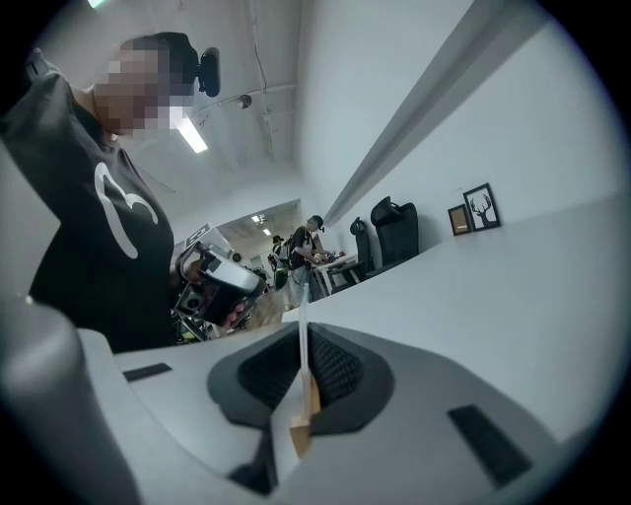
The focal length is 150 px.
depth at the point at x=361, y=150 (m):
0.9
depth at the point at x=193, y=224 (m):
2.5
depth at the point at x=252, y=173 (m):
2.7
